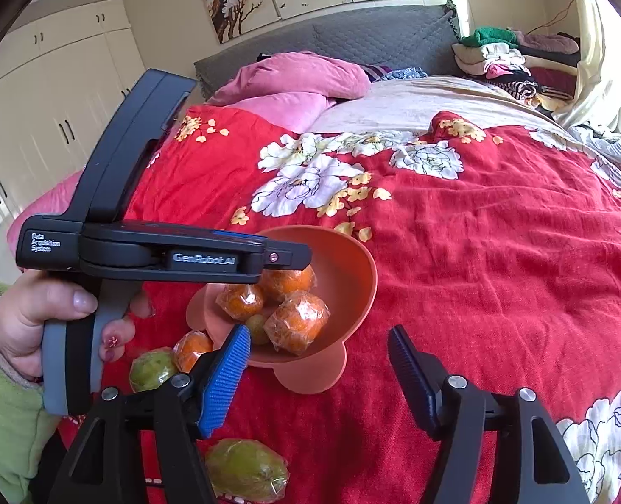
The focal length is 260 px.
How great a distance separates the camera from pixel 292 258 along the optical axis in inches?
6.64

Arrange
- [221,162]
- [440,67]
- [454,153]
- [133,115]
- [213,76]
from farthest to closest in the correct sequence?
[213,76] → [440,67] → [221,162] → [454,153] → [133,115]

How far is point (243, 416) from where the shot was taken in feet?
0.483

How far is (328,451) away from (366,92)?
1169mm

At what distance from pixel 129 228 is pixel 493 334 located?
0.203 meters

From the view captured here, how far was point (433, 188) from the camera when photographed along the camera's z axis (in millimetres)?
255

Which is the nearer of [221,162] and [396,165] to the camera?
[396,165]

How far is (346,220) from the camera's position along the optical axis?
0.863ft

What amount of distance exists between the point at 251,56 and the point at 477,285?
7.273ft

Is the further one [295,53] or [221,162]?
[295,53]

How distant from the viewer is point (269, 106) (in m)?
0.553

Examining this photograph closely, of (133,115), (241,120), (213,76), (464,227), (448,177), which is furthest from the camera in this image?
(213,76)

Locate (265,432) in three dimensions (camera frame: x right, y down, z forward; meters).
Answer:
(-0.030, 0.115, 0.135)

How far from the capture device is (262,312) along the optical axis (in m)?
0.205

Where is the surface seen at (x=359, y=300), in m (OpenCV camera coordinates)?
(0.034, 0.033, 0.175)

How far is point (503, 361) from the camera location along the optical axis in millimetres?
110

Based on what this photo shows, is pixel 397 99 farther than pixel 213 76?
No

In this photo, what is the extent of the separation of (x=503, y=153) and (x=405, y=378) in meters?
0.383

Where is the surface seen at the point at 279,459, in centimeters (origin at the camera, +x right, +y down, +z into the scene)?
(-1.9, 11.9, 11.4)

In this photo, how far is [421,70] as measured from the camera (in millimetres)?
1342

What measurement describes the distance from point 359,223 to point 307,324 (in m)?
0.124

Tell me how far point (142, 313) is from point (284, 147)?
17.51 inches

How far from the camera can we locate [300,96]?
2.237 ft
